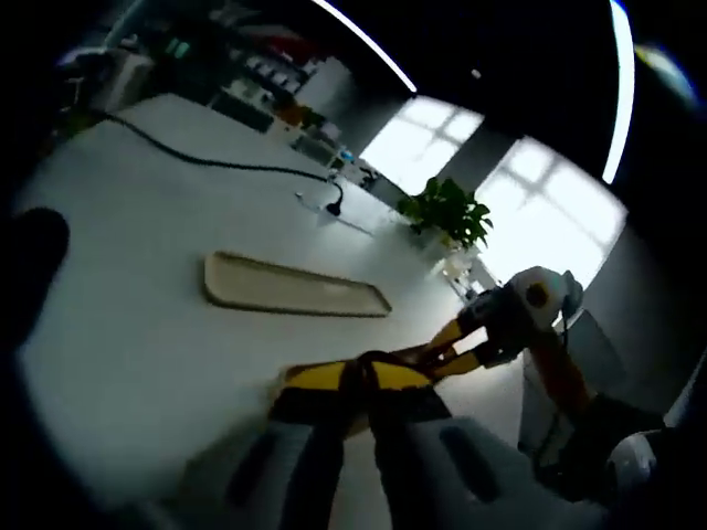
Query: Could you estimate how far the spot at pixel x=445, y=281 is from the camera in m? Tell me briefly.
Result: The camera is 0.62 m from the spot at pixel x=445, y=281.
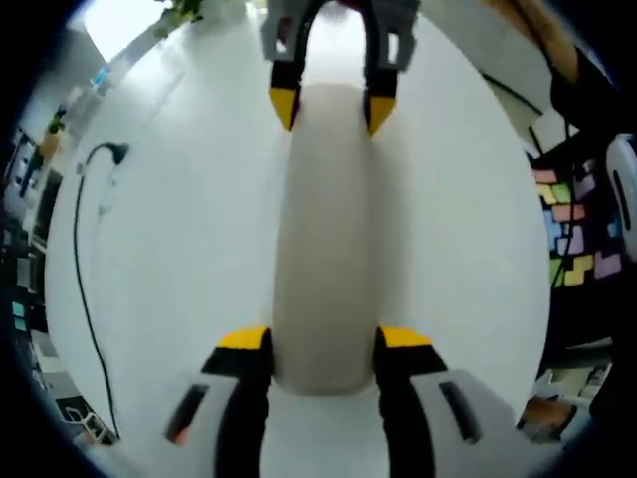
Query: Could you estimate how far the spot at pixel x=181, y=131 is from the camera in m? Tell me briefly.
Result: The camera is 0.19 m from the spot at pixel x=181, y=131.
